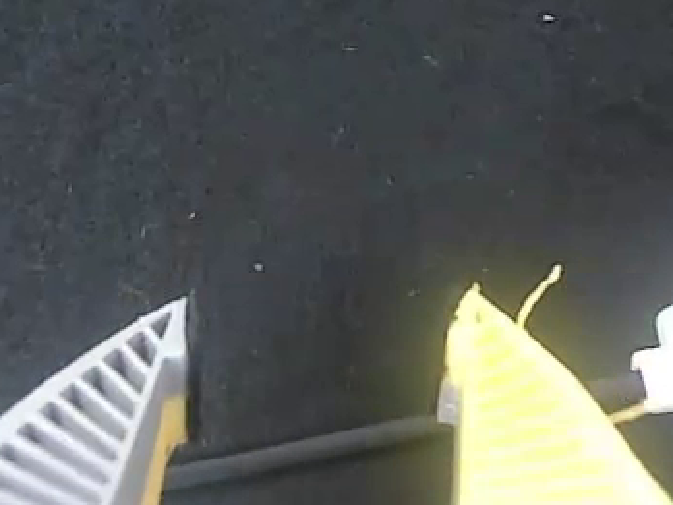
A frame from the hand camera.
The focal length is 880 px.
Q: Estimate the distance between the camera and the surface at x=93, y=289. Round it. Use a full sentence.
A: Along the camera's viewing axis, the surface at x=93, y=289 is 7 in out.
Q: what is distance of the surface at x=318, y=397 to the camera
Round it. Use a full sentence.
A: From where the picture was taken, the surface at x=318, y=397 is about 7 in away.
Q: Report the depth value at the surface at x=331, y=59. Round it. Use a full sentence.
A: The distance between the lens and the surface at x=331, y=59 is 8 in.
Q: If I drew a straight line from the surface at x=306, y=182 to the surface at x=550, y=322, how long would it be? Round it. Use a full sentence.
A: The 3D distance between the surface at x=306, y=182 and the surface at x=550, y=322 comes to 2 in.
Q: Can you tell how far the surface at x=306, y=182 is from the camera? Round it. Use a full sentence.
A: In this image, the depth of the surface at x=306, y=182 is roughly 8 in.
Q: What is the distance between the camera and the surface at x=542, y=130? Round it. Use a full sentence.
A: The estimated depth of the surface at x=542, y=130 from the camera is 8 in.
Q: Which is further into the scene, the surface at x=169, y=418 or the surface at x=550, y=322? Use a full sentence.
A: Between the surface at x=169, y=418 and the surface at x=550, y=322, the object deeper in the scene is the surface at x=550, y=322.
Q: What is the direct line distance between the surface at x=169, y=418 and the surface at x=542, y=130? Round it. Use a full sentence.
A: Going straight from the surface at x=169, y=418 to the surface at x=542, y=130 covers 5 in.
